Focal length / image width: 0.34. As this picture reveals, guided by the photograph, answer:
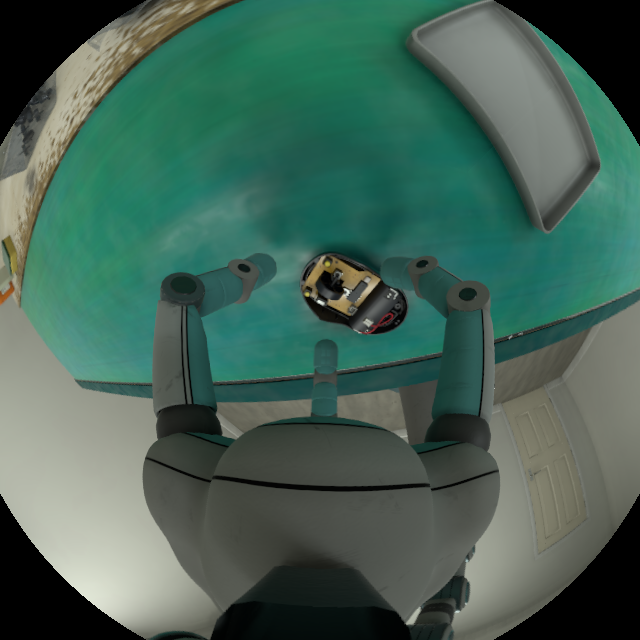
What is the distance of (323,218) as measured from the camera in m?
0.153

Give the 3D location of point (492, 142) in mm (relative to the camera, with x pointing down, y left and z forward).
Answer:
(-135, -131, 89)

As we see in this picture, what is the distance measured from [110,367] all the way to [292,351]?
465 mm

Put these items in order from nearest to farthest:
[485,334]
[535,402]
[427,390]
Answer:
1. [485,334]
2. [427,390]
3. [535,402]

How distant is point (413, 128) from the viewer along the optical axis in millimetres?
102

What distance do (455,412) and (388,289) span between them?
0.128 metres

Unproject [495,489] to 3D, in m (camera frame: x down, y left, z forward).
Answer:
(0.043, -0.044, 0.030)

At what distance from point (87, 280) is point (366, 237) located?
0.379m

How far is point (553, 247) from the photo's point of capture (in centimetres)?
13.4

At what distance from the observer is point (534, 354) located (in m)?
1.339

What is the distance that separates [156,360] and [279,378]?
0.232m

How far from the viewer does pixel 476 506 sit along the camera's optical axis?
0.028 meters

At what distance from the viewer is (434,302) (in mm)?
102

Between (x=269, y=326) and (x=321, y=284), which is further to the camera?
(x=269, y=326)

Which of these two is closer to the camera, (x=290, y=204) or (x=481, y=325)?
(x=481, y=325)

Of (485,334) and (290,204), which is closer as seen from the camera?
(485,334)

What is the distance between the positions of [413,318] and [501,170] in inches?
6.65

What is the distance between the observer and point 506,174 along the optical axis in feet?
0.350

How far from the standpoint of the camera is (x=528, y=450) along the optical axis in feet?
4.323

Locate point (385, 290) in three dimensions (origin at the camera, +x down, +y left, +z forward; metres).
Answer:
(-0.024, -0.053, 0.172)

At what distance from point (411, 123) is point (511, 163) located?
0.085 metres

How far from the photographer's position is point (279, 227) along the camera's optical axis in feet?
0.520

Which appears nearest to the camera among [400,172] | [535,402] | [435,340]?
[400,172]
